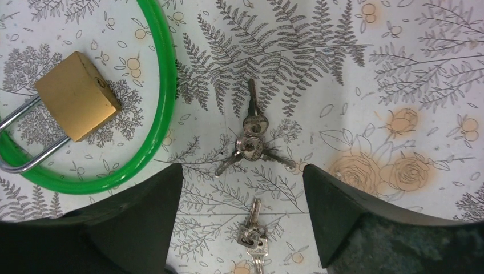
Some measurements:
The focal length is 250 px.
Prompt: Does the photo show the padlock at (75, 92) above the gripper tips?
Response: yes

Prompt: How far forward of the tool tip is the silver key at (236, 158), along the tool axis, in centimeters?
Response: about 3 cm

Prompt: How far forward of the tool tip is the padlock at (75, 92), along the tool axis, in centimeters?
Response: about 7 cm

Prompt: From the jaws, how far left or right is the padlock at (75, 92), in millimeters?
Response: left by 129 mm

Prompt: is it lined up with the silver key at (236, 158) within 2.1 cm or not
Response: no

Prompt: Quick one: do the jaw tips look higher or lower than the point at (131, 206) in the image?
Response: higher

